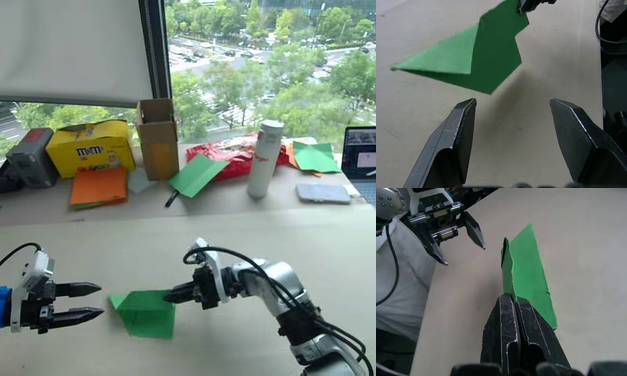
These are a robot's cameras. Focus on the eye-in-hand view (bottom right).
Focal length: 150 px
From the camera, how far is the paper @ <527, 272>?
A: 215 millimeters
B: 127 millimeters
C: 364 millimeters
B: 127 millimeters
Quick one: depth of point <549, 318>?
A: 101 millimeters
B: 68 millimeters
A: 101 millimeters
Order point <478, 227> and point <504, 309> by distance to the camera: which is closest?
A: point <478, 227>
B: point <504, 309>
B: point <504, 309>
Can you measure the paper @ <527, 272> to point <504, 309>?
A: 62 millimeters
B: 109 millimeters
A: 62 millimeters
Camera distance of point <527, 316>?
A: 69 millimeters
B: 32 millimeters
A: 69 millimeters
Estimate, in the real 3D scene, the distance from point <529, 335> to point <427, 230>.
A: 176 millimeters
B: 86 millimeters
A: 176 millimeters
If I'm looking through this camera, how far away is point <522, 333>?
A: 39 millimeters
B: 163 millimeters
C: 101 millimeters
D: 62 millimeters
D: 62 millimeters
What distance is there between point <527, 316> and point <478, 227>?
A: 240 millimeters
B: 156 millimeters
B: 156 millimeters
